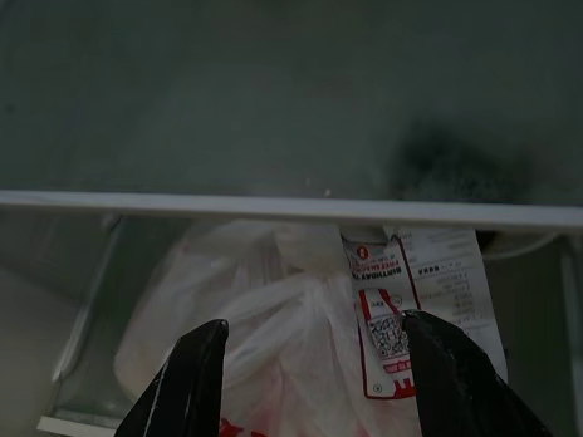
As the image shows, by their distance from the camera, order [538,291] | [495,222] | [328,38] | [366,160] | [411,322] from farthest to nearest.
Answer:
[538,291] > [328,38] > [366,160] > [495,222] > [411,322]

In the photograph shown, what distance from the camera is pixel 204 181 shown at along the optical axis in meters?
0.27

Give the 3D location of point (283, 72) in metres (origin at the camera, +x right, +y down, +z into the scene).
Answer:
(-0.005, -0.082, 0.287)

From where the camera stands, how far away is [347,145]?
0.26 metres

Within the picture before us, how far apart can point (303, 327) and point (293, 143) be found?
11.5 centimetres

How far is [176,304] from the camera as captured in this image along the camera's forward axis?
1.000 feet

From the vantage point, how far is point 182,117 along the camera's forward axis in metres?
0.29

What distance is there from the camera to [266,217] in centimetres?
24.5

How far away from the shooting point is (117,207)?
26.7 cm

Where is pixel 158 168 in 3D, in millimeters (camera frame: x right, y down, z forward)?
(-73, -27, 276)

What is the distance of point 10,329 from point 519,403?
1.461ft

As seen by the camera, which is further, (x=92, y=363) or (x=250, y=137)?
(x=92, y=363)

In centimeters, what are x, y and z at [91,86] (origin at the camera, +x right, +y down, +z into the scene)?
(-12.9, -8.5, 32.1)

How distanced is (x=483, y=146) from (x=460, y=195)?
2.8 centimetres

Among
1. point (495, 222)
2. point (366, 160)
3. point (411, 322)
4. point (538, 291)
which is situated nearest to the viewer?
point (411, 322)

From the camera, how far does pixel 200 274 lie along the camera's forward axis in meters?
0.31

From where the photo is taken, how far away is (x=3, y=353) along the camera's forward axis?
1.355 feet

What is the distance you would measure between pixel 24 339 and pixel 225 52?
1.036 feet

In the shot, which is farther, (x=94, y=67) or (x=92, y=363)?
(x=92, y=363)

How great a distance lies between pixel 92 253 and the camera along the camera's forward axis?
51.7cm

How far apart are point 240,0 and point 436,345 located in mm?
287

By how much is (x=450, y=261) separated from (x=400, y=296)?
4.0cm

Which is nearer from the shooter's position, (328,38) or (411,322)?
(411,322)
